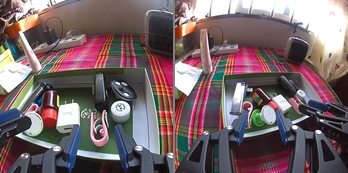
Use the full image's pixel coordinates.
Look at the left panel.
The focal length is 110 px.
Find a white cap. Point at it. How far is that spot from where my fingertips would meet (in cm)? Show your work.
Where the fingertips would meet: at (97, 130), depth ≈ 12.9 cm
White cap: at (120, 111), depth ≈ 14.4 cm
Forward = object depth - fingertip depth = 14.4 - 12.9 = 1.5 cm
Right of the fingertips ≈ 3.1 cm
Down from the fingertips ≈ -2.1 cm
Distance = √(forward² + right² + down²) = √(1.5² + 3.1² + (-2.1)²) = 4.0 cm
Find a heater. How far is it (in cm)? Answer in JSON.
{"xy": [164, 33], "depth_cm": 21.2}
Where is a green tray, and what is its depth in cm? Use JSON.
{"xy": [148, 94], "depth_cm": 15.1}
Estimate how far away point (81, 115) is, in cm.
17.4
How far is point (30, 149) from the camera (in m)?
0.14
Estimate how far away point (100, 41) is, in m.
0.38
